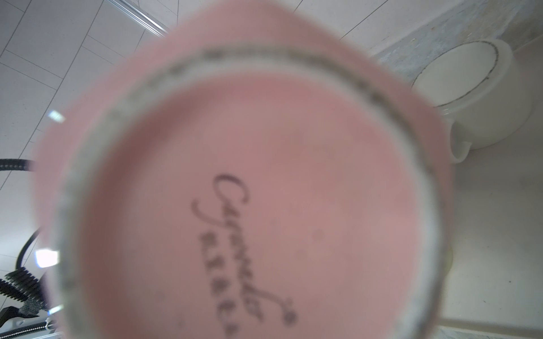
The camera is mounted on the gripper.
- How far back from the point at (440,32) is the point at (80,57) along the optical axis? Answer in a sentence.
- The gap is 26.2 cm.
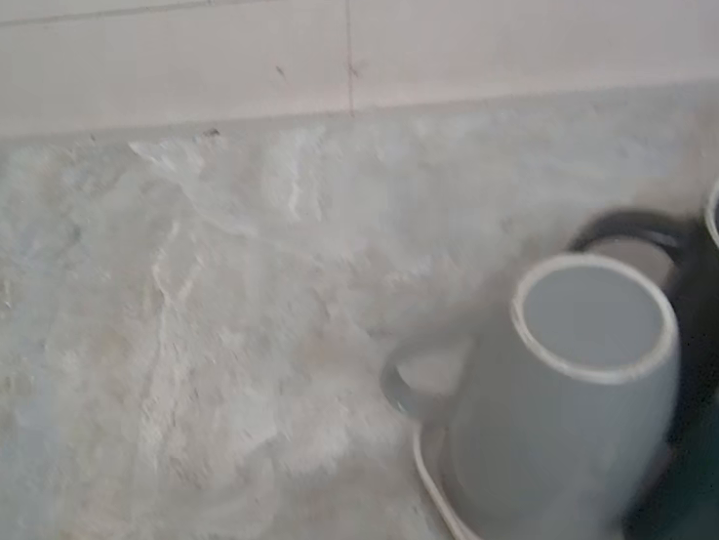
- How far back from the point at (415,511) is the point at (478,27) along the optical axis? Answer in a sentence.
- The gap is 21.4 cm.
